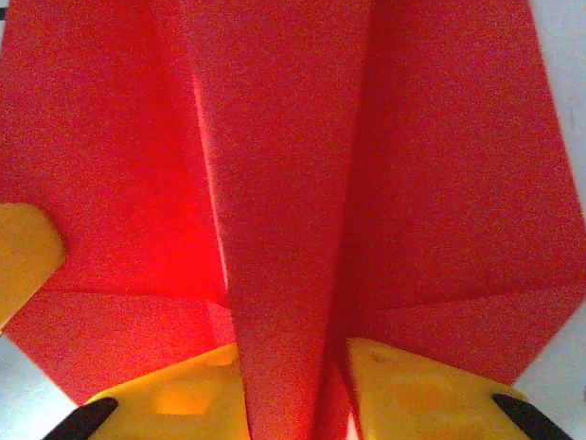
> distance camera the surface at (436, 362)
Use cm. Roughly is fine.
It's 7 cm away.
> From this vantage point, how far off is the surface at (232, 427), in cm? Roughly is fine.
Close to 6 cm.
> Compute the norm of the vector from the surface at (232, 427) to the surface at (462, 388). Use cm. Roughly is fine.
Roughly 4 cm.
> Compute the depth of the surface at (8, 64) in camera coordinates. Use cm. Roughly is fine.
Maybe 8 cm.
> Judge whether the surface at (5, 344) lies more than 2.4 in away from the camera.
Yes
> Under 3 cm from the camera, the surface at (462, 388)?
No
